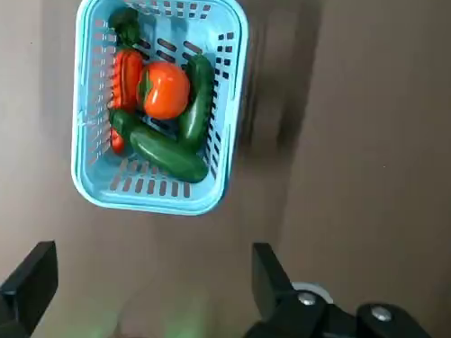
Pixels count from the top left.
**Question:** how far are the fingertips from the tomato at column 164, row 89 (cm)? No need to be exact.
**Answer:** I'd put it at 34 centimeters.

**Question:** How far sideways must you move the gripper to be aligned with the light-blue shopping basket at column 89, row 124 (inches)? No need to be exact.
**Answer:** Probably 4 inches to the left.

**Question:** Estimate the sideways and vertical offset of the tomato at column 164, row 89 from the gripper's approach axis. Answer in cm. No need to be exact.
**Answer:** Shift 1 centimeter to the left and 7 centimeters up.

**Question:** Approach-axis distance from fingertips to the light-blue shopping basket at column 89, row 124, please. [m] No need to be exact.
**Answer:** 0.30 meters more.

